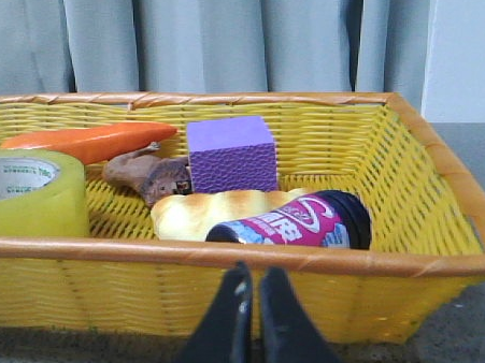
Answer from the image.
Moving a pointer leftward across the image, is the purple block at column 231, row 149 reached after the tape at column 30, row 205?
no
Suppose the tape at column 30, row 205 was accidentally set down in the purple block at column 231, row 149's spot. To return it, should it go left or right in this view?
left
Under the rule 'ignore the tape at column 30, row 205 unless it is the farther of it and the orange toy carrot at column 102, row 142 from the lens', is the tape at column 30, row 205 ignored?
yes
Would a gripper nudging the orange toy carrot at column 102, row 142 straight to the image's closest side edge push it right or left?
left
